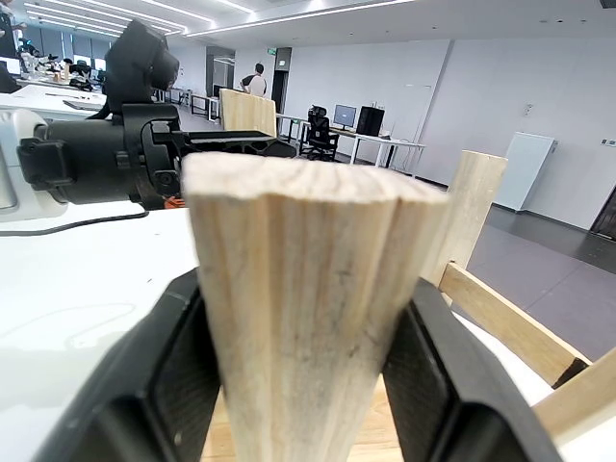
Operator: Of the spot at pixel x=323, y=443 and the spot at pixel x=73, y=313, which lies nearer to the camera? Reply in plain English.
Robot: That's the spot at pixel x=323, y=443.
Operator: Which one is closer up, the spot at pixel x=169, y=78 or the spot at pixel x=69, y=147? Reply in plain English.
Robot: The spot at pixel x=69, y=147 is the nearer one.
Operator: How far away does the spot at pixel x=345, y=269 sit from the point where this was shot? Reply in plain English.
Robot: 5.8 centimeters.
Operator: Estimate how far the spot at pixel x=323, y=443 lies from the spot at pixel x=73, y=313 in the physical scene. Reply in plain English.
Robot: Just about 32.6 centimeters.
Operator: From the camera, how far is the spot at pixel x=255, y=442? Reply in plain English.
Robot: The depth is 8.3 centimeters.
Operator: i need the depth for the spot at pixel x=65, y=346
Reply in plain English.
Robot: It's roughly 26.4 centimeters from the lens.
